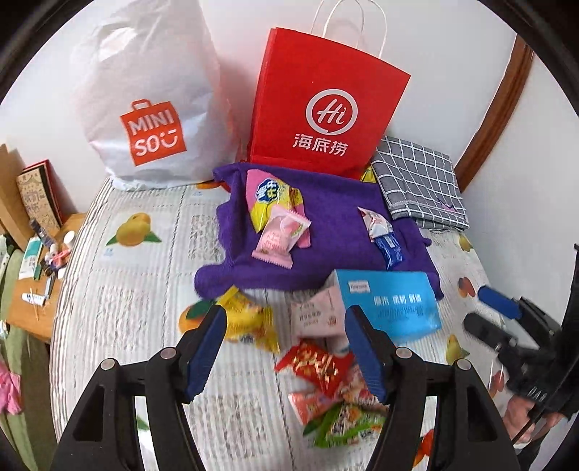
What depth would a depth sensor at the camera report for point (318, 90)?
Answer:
Around 25.3 cm.
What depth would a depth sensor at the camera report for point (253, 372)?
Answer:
Around 20.7 cm.
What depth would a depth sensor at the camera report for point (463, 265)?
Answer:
Around 39.8 cm.
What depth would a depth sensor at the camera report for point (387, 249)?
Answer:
Around 32.8 cm.
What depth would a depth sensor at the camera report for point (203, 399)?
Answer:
Around 17.7 cm.
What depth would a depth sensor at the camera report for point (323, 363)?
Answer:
Around 19.7 cm.
